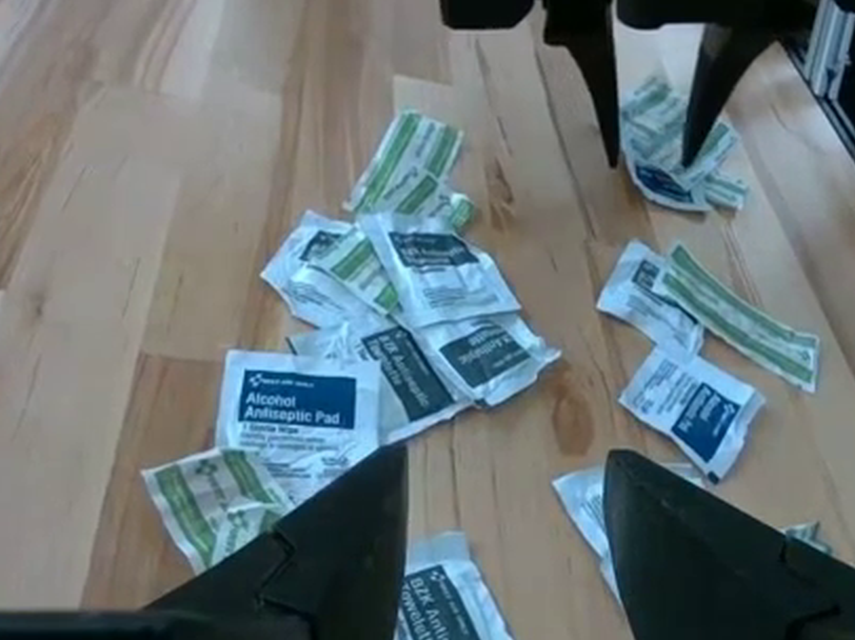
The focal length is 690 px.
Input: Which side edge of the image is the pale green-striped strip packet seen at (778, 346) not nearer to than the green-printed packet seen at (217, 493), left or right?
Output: left
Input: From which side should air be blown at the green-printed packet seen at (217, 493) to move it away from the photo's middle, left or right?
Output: right
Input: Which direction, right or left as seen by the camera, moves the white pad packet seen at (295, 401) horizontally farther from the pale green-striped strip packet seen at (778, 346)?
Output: left
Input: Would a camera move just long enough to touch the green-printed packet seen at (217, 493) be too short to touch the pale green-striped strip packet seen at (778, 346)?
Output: yes
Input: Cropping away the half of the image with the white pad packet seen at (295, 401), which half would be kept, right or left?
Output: right
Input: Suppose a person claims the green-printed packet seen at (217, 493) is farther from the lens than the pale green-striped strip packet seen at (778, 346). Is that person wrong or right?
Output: wrong
